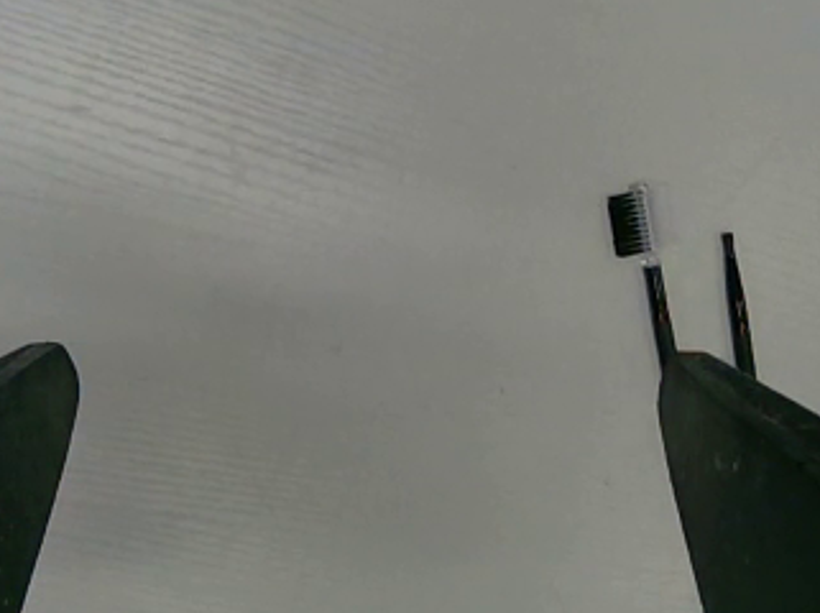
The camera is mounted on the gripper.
**Question:** Image-frame direction for moving the pencil seen at <734, 295> into line with the gripper: left or right?
**Answer:** Left.

**Question:** Work out the camera-relative left/right, up/down and forward/back move that takes the pencil seen at <734, 295> to the spot where the brush seen at <632, 231> is. [cm]
**Answer:** Left by 4 centimetres, up by 2 centimetres, back by 1 centimetre.

